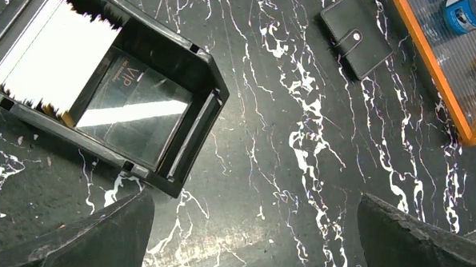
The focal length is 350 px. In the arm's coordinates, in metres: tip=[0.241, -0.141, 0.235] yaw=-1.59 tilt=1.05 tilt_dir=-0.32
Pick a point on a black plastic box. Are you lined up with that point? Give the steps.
Black plastic box: at (182, 76)
Where the gripper would land if it went straight down: (165, 193)
Error right in the image ≈ 0.019 m
Error up in the image ≈ 0.114 m
Image right, in the arm's axes = (cos(yaw), sin(yaw)) = (cos(-1.59), sin(-1.59)) = (-0.019, -1.000)
Image up, in the arm's axes = (-sin(yaw), cos(yaw)) = (1.000, -0.019)
Move = error right × image right + error up × image up = 0.019 × (-0.019, -1.000) + 0.114 × (1.000, -0.019) = (0.114, -0.021) m
Goal = tip + move = (0.241, -0.141) + (0.114, -0.021) = (0.355, -0.162) m
Length of the move = √(0.114² + (-0.021)²) = 0.116 m
Lined up (within 0.02 m)? 0.116 ≥ 0.02, so no
